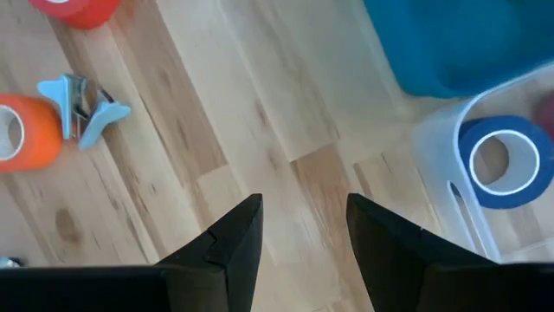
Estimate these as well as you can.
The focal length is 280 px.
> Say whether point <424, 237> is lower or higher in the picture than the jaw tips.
lower
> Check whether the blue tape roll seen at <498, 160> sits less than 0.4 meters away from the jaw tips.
yes
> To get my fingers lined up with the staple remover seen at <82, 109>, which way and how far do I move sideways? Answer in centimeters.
17.1 centimeters left
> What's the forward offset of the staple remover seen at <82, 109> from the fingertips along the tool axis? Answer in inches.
~4.9 inches
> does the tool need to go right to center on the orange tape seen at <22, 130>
no
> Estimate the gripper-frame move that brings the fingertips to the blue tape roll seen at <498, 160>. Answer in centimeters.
15.2 centimeters right, 2.1 centimeters down and 9.8 centimeters forward
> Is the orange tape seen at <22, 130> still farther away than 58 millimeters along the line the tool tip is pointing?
yes
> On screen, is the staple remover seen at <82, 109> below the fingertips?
no
